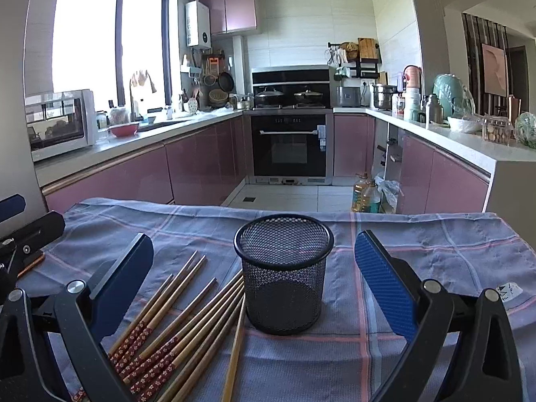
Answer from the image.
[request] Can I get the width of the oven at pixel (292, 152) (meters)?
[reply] 0.78
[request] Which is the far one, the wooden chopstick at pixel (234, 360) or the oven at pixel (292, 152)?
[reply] oven
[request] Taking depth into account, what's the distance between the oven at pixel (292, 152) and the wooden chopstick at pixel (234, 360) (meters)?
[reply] 2.36
